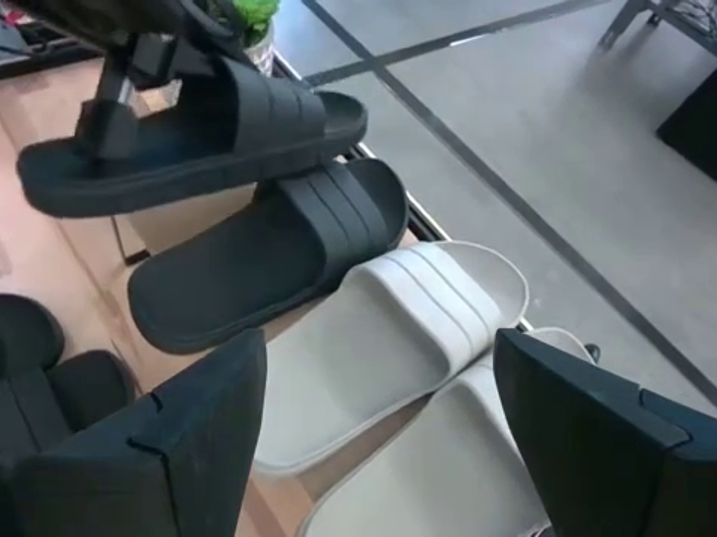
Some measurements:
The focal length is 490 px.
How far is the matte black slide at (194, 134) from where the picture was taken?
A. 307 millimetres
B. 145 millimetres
A
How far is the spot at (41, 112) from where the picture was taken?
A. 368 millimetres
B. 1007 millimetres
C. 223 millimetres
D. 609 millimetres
D
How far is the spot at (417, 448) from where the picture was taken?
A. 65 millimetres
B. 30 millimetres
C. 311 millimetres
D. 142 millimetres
C
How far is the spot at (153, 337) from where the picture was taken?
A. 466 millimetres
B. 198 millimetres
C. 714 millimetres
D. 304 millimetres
D
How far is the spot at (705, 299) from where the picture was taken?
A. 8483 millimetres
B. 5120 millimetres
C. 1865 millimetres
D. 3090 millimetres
C
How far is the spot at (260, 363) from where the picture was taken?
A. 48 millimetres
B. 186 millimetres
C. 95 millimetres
C
